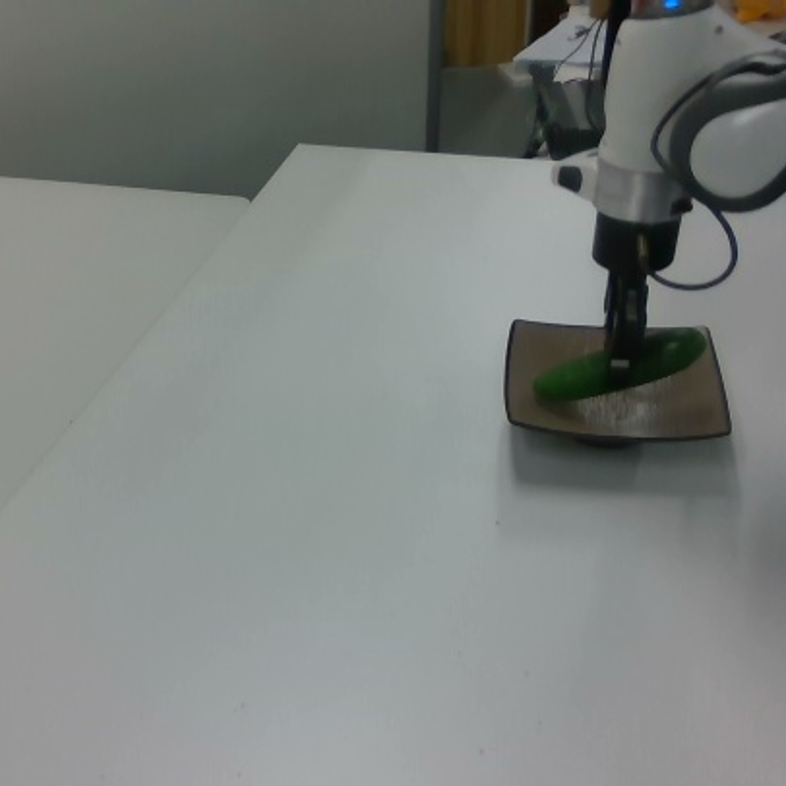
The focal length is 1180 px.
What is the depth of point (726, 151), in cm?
90.7
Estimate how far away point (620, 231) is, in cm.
108.2
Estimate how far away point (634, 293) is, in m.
1.110
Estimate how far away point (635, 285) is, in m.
1.105
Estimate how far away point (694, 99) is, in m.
0.998
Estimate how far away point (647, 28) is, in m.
0.978
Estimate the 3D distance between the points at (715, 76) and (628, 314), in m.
0.218
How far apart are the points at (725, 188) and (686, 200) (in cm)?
13.9
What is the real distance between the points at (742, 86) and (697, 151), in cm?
5.8
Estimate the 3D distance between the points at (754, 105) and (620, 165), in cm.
16.2
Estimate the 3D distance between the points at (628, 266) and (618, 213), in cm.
5.4
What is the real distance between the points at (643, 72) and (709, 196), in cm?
13.1
